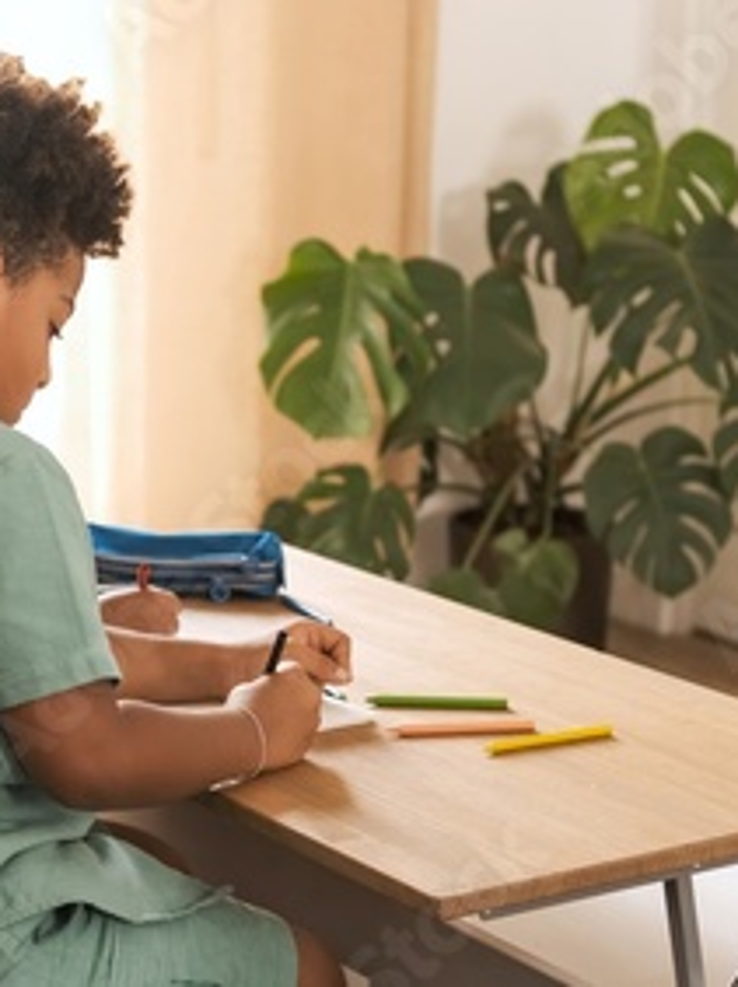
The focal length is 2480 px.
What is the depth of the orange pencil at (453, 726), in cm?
195.7
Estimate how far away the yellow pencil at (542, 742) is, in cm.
192.6
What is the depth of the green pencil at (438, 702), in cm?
203.1
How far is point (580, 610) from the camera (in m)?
4.43
